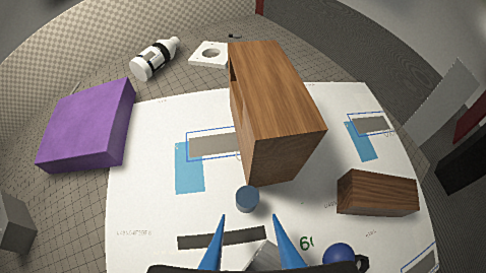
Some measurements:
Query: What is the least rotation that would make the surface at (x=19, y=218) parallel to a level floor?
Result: About 90 deg
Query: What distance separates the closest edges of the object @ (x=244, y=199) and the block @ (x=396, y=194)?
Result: About 110 millimetres
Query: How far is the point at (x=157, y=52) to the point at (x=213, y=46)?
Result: About 130 millimetres
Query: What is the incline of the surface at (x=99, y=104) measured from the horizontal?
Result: About 0 deg
